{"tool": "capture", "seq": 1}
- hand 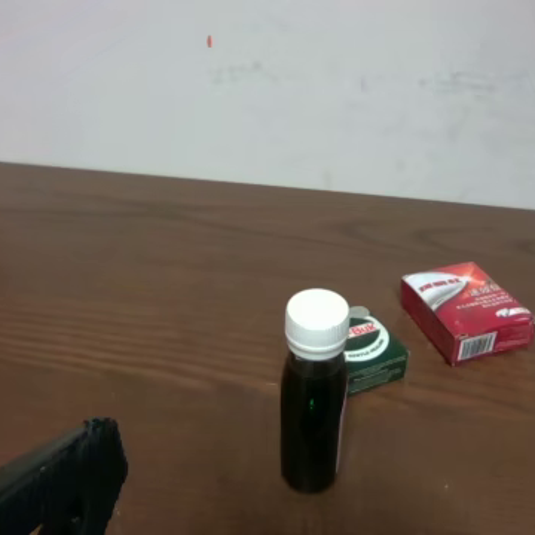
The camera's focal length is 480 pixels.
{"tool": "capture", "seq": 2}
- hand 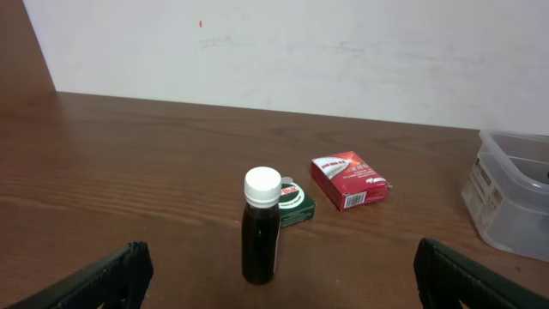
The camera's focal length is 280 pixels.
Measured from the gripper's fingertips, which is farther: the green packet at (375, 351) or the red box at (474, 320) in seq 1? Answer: red box
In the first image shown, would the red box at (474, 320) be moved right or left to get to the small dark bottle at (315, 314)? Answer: left
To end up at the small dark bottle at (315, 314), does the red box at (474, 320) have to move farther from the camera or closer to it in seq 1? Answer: closer
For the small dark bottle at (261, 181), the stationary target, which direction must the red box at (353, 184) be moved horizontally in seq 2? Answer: left
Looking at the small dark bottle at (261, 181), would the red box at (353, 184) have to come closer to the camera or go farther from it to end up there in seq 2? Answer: closer
